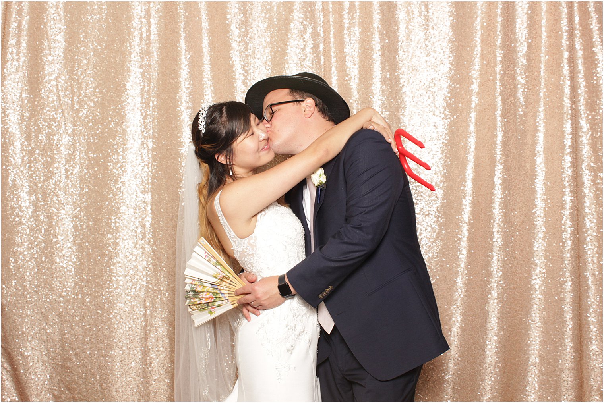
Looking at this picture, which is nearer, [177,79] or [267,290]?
[267,290]

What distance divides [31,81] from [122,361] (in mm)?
1499

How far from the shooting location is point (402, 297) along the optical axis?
1570 millimetres

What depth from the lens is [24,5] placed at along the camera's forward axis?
7.78ft

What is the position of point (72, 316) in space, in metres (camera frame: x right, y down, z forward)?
(-1.17, 0.59, 2.37)

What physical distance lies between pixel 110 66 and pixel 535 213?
2.25m

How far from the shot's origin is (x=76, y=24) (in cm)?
237

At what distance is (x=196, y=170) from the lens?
1898 mm

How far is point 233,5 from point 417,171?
1265 millimetres

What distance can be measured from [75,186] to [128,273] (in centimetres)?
52

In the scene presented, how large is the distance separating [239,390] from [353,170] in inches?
34.7

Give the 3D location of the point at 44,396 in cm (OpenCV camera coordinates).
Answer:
(-132, 100, 239)

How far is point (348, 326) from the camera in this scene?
5.20 feet

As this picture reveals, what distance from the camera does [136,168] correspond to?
7.75 ft

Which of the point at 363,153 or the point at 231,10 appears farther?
the point at 231,10

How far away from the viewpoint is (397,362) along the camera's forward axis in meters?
1.54

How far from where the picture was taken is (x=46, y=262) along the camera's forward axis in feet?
7.77

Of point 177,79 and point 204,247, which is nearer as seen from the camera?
point 204,247

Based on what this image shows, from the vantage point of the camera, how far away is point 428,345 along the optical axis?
1.54 metres

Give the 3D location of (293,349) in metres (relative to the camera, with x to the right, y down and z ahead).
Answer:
(-0.03, 0.50, 1.59)

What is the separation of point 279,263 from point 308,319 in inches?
8.8
